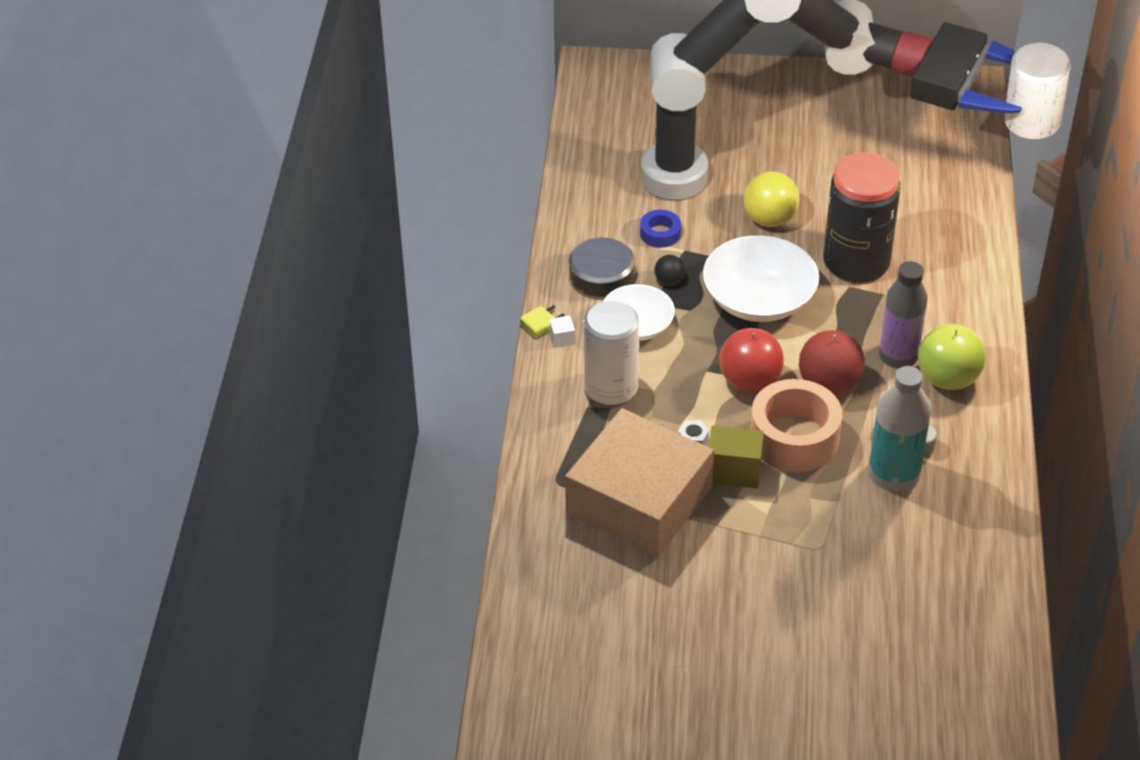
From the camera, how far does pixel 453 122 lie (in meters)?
4.366

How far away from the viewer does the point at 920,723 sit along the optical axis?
2.289 m

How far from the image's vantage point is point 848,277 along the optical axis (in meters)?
2.749

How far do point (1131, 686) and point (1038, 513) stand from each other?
22.6cm

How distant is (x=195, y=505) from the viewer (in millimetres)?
2215

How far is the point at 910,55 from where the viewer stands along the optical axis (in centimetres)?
281.2

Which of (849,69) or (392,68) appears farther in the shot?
(392,68)

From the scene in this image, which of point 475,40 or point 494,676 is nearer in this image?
point 494,676

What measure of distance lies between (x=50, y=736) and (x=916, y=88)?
1.670 meters

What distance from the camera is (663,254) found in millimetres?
2796

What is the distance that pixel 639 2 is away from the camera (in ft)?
9.965

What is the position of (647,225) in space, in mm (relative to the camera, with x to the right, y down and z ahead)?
(102, -203, 2808)

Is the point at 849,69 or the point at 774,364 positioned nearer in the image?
the point at 774,364

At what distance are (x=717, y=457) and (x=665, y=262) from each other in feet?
1.133

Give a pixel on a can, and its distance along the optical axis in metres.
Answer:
(611,352), 2.541 metres

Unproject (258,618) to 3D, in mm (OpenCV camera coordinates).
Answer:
(-366, 281, 2507)

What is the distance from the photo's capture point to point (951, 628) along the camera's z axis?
2375 mm

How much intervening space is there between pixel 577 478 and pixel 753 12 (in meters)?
0.645
